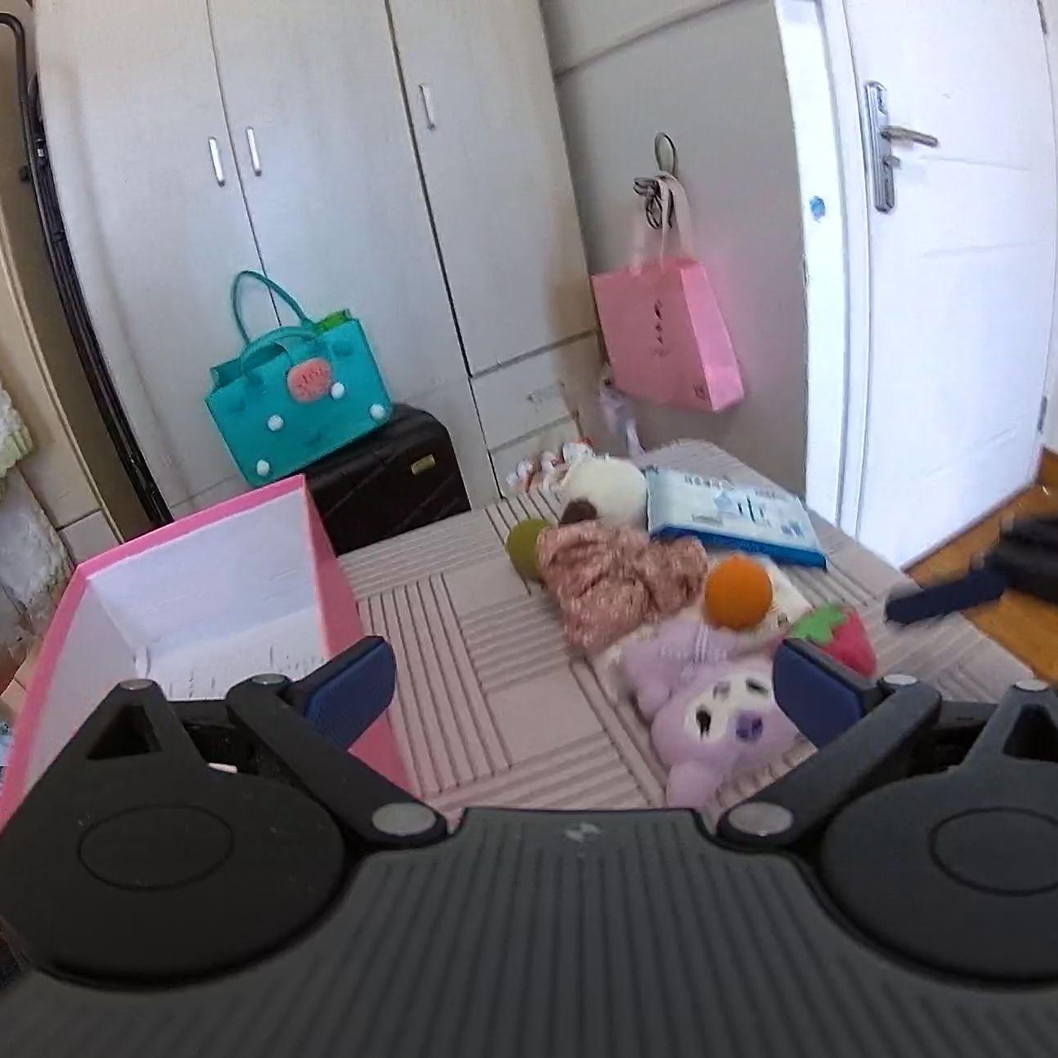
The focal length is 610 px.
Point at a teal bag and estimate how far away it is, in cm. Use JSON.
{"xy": [305, 391], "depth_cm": 91.2}
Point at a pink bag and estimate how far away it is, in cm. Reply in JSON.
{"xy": [662, 325], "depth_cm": 106.7}
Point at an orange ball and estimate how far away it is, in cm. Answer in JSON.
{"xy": [739, 589], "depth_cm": 33.2}
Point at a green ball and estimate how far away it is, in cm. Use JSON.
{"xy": [518, 548], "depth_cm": 43.0}
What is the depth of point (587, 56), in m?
1.026
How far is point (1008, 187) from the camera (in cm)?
91.2
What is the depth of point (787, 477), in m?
1.040
